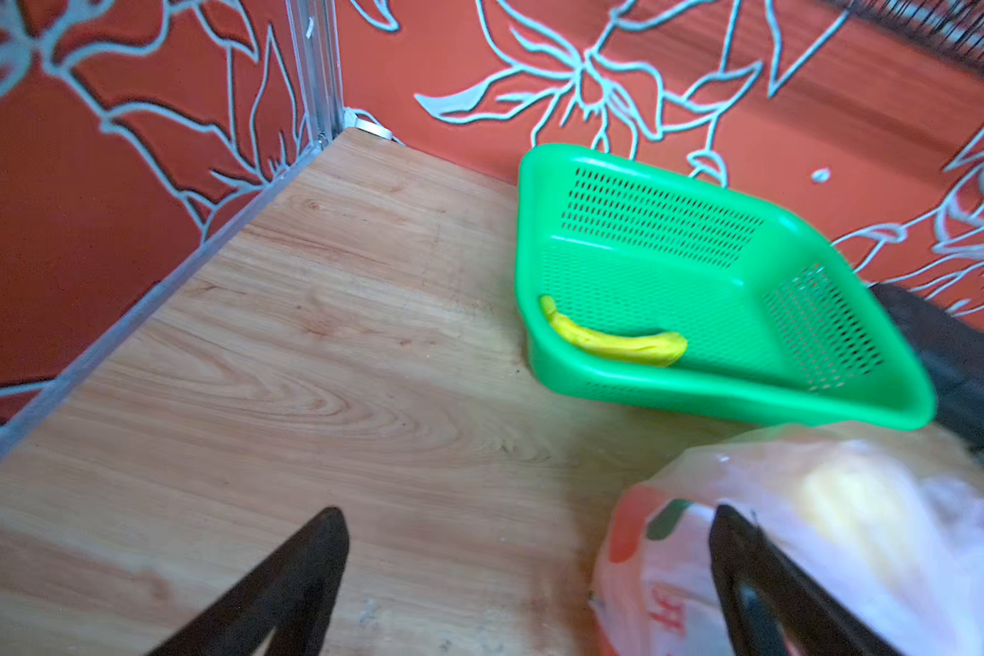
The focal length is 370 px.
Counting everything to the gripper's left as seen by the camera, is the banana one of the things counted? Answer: no
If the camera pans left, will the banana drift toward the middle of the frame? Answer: no
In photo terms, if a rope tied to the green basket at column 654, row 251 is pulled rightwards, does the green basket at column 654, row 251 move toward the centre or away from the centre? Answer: away from the centre
